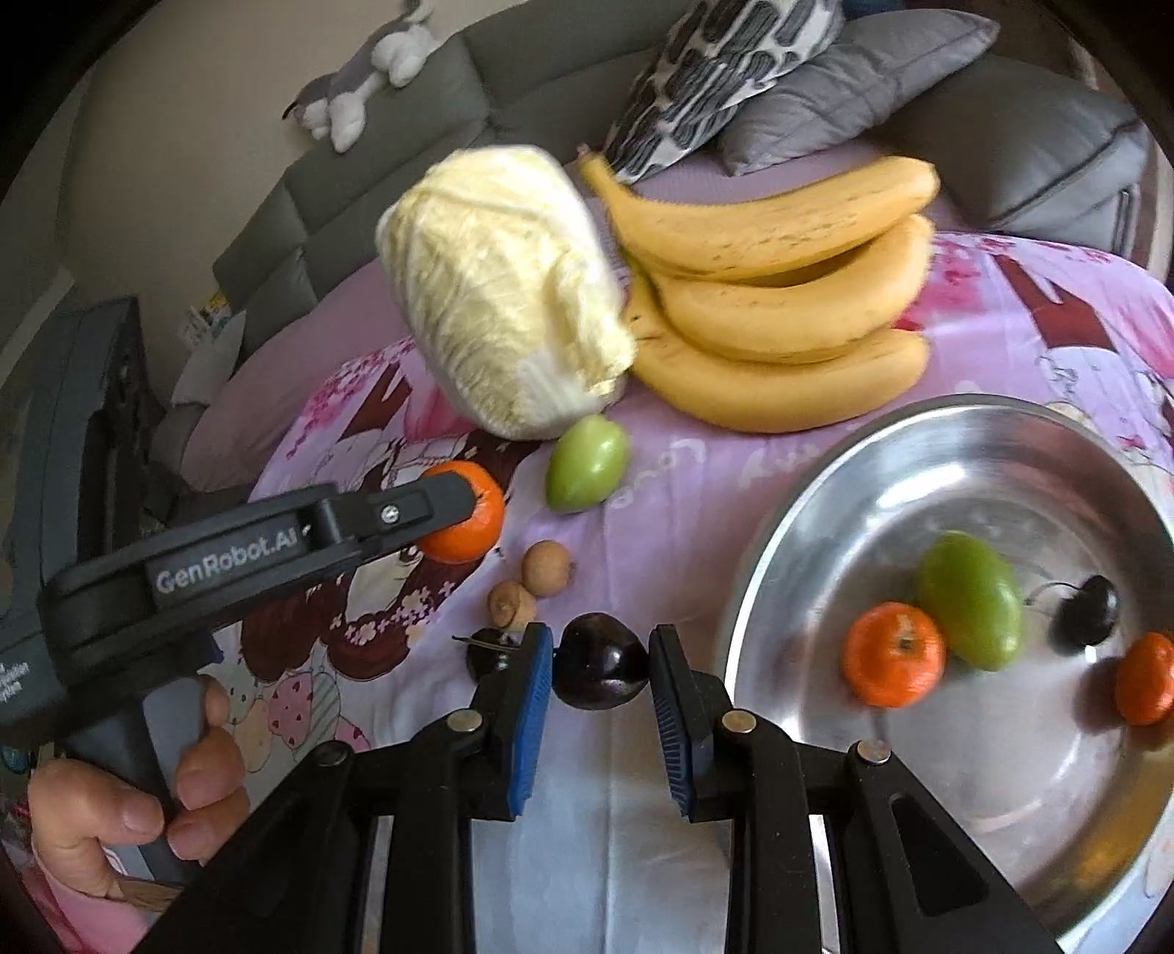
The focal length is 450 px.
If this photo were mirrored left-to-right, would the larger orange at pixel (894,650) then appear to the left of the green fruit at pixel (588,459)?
Yes.
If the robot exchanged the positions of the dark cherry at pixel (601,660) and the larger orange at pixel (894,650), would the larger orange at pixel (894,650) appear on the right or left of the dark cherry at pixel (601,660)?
Left.
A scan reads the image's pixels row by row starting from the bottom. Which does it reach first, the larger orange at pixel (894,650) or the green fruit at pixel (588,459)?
The larger orange.
